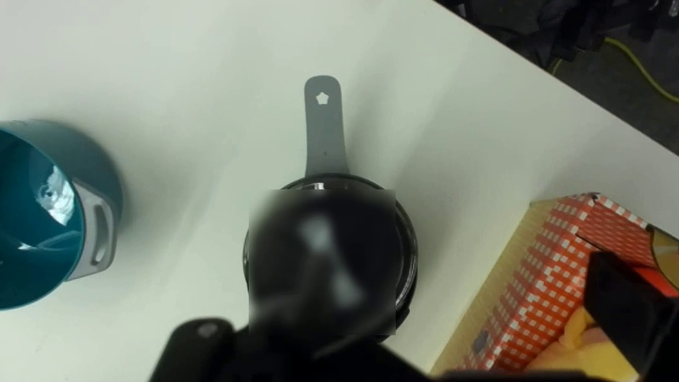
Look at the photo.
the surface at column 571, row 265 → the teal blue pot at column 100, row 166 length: 38.4 centimetres
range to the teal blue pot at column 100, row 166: 34.4 centimetres
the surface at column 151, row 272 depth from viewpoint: 38.1 centimetres
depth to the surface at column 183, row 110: 36.1 centimetres
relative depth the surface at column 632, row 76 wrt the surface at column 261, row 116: 86.2 centimetres
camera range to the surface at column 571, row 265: 39.6 centimetres
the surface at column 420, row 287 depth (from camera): 40.2 centimetres
